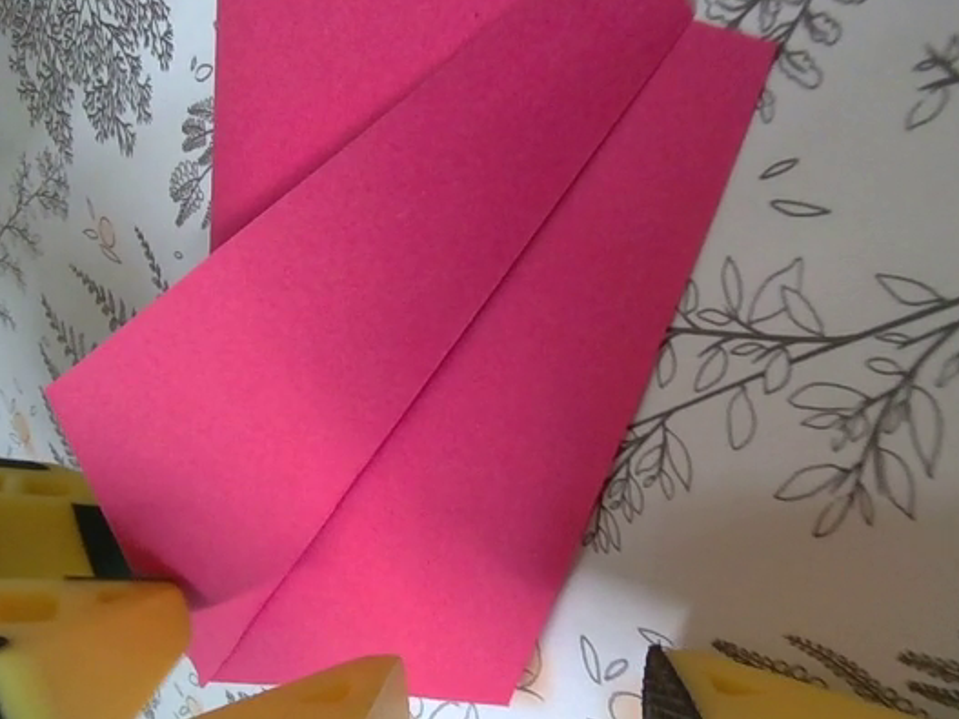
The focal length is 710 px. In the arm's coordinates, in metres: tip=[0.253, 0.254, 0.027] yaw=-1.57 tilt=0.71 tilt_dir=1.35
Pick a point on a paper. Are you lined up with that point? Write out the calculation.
Paper: at (259, 384)
Spot straight below the gripper: (596, 631)
Error right in the image ~ -0.055 m
Error up in the image ~ 0.032 m
Image right, in the arm's axes = (cos(yaw), sin(yaw)) = (cos(-1.57), sin(-1.57)) = (0.001, -1.000)
Image up, in the arm's axes = (-sin(yaw), cos(yaw)) = (1.000, 0.001)
Move = error right * image right + error up * image up = -0.055 * (0.001, -1.000) + 0.032 * (1.000, 0.001) = (0.032, 0.055) m
New position = tip + move = (0.253, 0.254) + (0.032, 0.055) = (0.285, 0.309) m
Length of the move = sqrt(0.032**2 + 0.055**2) = 0.064 m
Lined up (within 0.02 m)? 0.064 >= 0.02, so no
